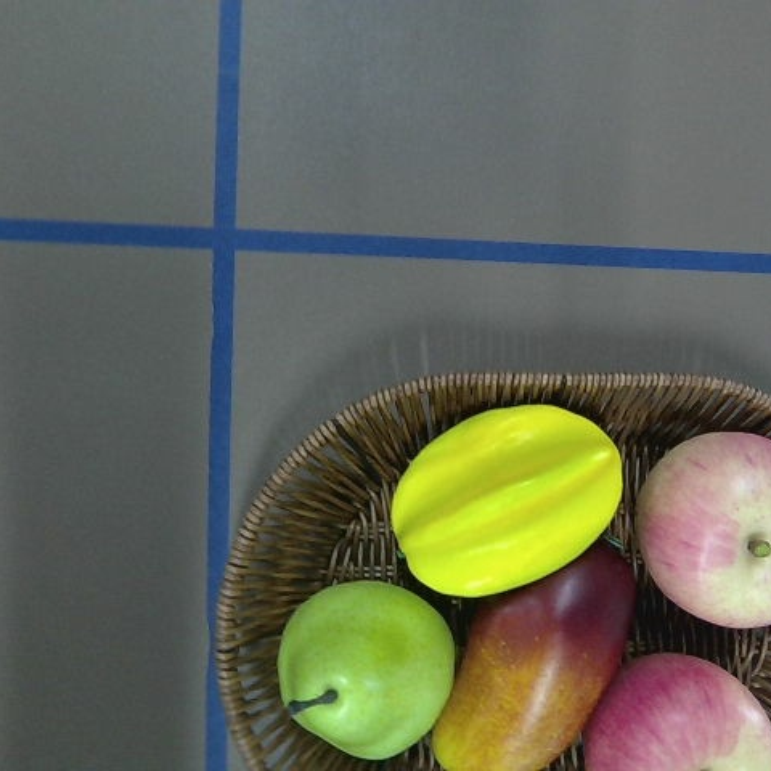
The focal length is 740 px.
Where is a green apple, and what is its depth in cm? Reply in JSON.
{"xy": [368, 651], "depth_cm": 28.4}
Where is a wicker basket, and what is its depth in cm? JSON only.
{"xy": [315, 530], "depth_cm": 33.0}
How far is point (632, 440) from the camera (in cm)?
34.3
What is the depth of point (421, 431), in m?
0.33
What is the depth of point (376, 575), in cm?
33.7
